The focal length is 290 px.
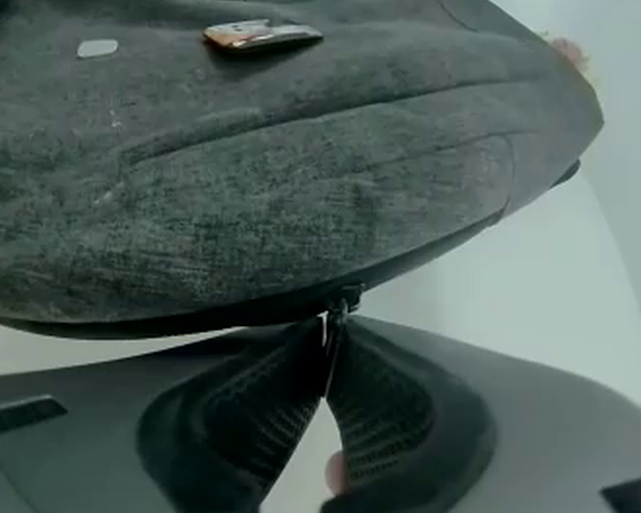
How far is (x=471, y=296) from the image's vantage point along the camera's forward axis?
167 mm

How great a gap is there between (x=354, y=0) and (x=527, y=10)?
26.22 inches

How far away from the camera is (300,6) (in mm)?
174

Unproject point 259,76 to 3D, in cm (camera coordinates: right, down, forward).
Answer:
(-3.2, -8.9, 12.8)

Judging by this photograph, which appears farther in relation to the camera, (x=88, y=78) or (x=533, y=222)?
(x=533, y=222)

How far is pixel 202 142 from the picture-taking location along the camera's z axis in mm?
89

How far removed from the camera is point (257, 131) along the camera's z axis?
4.10 inches

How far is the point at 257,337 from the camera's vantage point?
0.096m

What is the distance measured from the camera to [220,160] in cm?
8.2

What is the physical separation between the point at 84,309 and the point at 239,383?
0.171ft

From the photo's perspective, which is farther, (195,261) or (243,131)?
(243,131)

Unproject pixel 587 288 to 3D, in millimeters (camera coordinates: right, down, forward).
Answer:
(227, 43, 207)

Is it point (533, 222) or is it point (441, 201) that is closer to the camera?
point (441, 201)

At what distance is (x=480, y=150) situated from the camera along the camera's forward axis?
108 millimetres

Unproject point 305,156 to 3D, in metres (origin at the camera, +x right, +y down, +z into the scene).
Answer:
(-0.005, -0.035, 0.098)

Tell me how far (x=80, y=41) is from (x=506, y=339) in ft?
0.991

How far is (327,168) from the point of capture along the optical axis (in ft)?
0.318

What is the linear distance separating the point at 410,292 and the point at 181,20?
0.219m

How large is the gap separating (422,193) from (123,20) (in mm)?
201

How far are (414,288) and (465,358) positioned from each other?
0.084 m

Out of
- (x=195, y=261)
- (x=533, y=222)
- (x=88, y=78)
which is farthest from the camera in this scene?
(x=533, y=222)

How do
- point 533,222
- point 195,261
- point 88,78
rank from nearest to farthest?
point 195,261
point 88,78
point 533,222

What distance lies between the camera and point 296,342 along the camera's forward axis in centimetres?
9.6
